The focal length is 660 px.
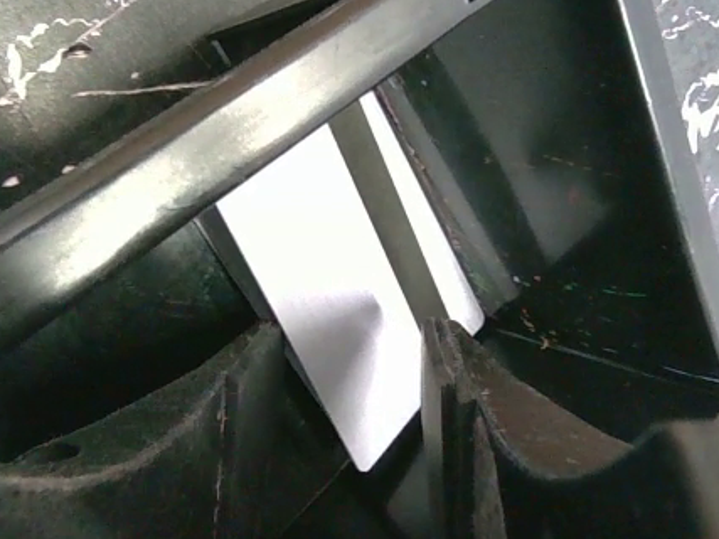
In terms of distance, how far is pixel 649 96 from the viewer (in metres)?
0.108

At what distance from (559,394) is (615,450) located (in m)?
0.099

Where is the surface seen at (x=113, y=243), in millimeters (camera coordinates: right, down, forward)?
(-24, -3, 66)

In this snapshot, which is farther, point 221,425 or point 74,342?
point 74,342

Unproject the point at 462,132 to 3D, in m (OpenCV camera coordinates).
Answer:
(0.024, -0.031, 0.151)

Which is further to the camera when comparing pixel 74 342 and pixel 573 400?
pixel 573 400

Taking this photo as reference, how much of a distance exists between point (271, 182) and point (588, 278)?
0.248ft

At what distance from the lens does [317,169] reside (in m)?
0.156

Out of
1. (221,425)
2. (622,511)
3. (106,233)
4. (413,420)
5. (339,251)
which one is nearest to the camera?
(622,511)

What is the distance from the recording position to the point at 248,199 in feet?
0.485

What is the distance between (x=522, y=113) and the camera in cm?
13.2

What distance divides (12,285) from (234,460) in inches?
2.02

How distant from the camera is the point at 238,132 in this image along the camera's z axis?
0.070 meters

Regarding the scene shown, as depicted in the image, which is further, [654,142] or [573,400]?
[573,400]

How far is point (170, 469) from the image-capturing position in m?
0.072

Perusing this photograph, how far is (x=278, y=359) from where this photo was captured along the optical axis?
15.1 centimetres

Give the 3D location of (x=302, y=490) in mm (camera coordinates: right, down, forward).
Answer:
(-15, 57, 173)

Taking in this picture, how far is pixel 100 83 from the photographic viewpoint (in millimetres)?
135

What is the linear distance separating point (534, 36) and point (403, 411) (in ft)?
0.348

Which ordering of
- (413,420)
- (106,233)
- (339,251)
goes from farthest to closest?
(413,420), (339,251), (106,233)

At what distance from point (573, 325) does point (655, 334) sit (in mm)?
25

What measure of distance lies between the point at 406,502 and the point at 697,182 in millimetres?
101

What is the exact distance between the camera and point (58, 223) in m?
0.062
